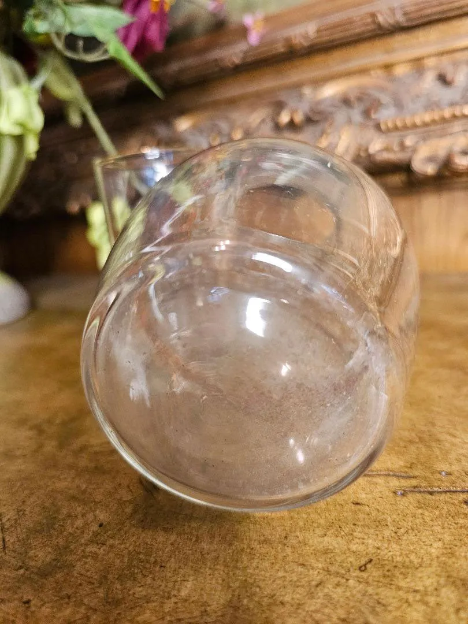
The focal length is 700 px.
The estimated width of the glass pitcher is 11.4 centimetres.
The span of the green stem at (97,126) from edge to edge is 0.6 centimetres.
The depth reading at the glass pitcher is 26.2 centimetres.
